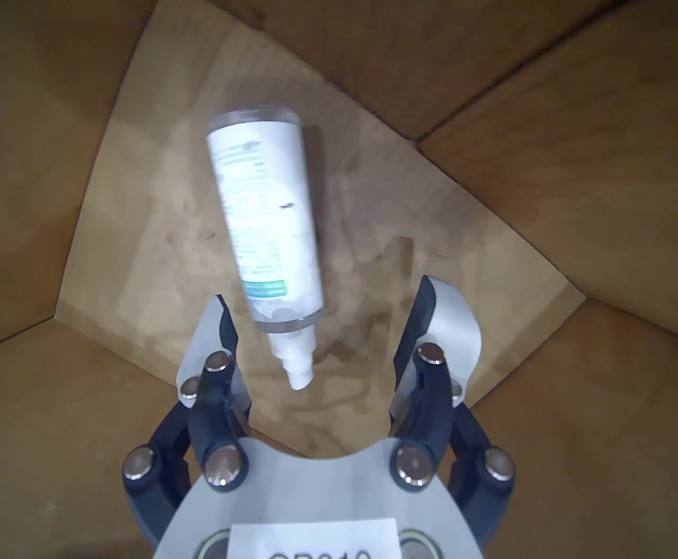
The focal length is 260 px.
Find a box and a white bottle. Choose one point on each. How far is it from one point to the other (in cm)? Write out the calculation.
Box: pixel (530, 79), depth ~ 5.3 cm
White bottle: pixel (264, 211), depth ~ 9.9 cm
Offset in the image plane ~ 7.4 cm
Depth offset = 9.9 - 5.3 = 4.6 cm
Straight-line distance = sqrt(offset in the image plane**2 + depth offset**2) = sqrt(7.4**2 + 4.6**2) = 8.7 cm
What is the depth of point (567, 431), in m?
0.122
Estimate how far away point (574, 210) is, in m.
0.085
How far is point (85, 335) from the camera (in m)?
0.178
